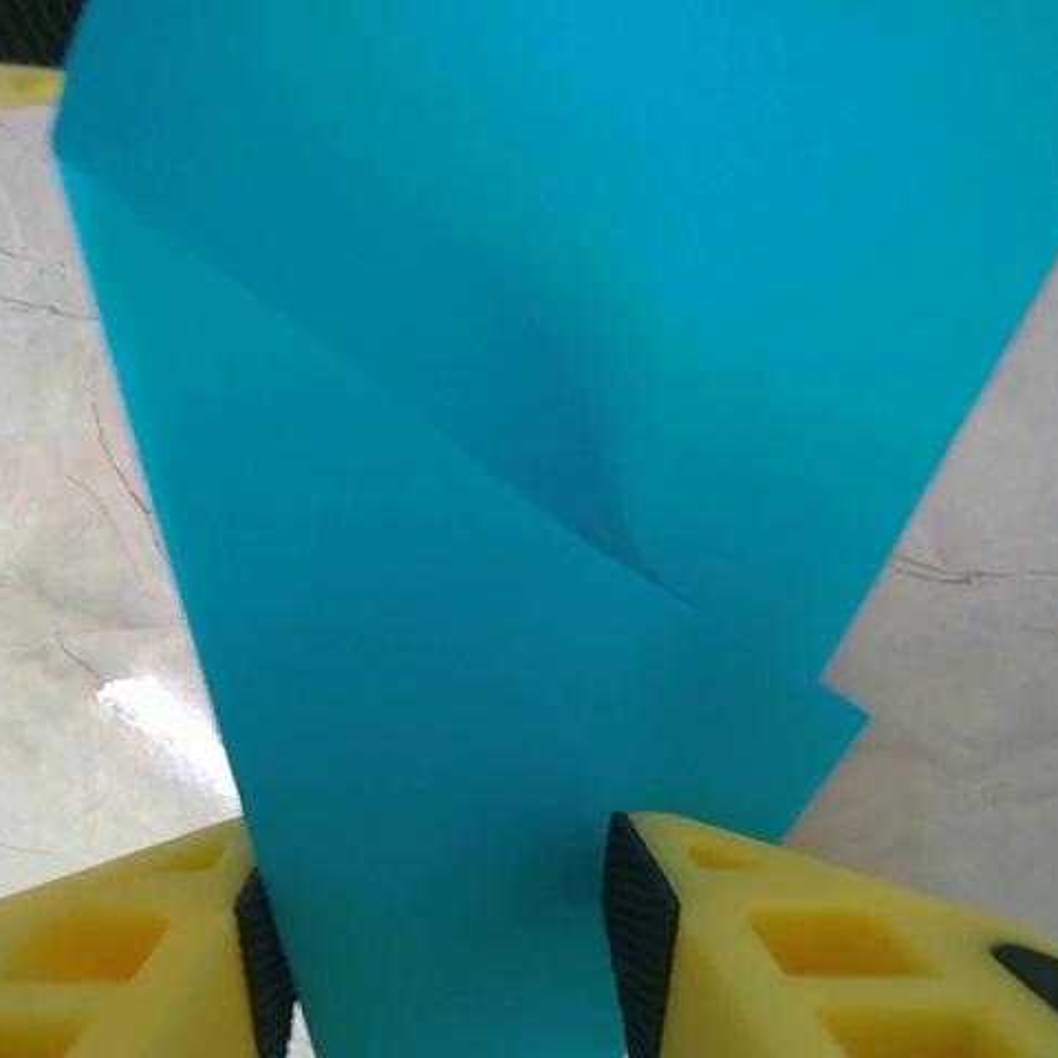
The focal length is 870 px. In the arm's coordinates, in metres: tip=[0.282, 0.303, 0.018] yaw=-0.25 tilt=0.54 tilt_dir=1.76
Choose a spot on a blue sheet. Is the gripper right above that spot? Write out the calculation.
Blue sheet: at (556, 340)
Spot straight below the gripper: (455, 858)
Offset right in the picture ≈ 0.012 m
Offset up in the picture ≈ 0.055 m
Picture right, in the arm's axes = (cos(yaw), sin(yaw)) = (cos(-0.25), sin(-0.25)) = (0.969, -0.247)
Picture up, in the arm's axes = (-sin(yaw), cos(yaw)) = (0.247, 0.969)
Move = offset right × picture right + offset up × picture up = 0.012 × (0.969, -0.247) + 0.055 × (0.247, 0.969) = (0.025, 0.050) m
New position = tip + move = (0.282, 0.303) + (0.025, 0.050) = (0.307, 0.353) m
Length of the move = √(0.025² + 0.050²) = 0.056 m
Lined up (within 0.02 m)? 0.056 ≥ 0.02, so no
